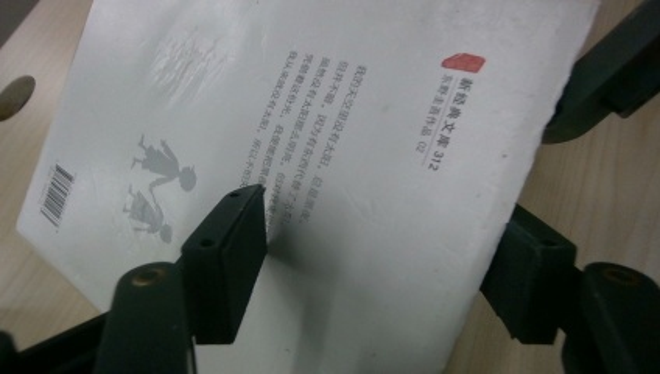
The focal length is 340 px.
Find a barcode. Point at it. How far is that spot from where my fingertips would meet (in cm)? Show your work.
Where the fingertips would meet: at (360, 206), depth ≈ 11.2 cm
Barcode: at (61, 183), depth ≈ 15.1 cm
Ahead = object depth − fingertip depth = 15.1 − 11.2 = 3.9 cm
Right of the fingertips ≈ -13.1 cm
Down from the fingertips ≈ -0.8 cm
Total distance = √(ahead² + right² + down²) = √(3.9² + (-13.1)² + (-0.8)²) = 13.7 cm
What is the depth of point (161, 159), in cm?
11.9
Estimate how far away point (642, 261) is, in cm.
12.5
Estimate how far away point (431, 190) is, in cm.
7.7
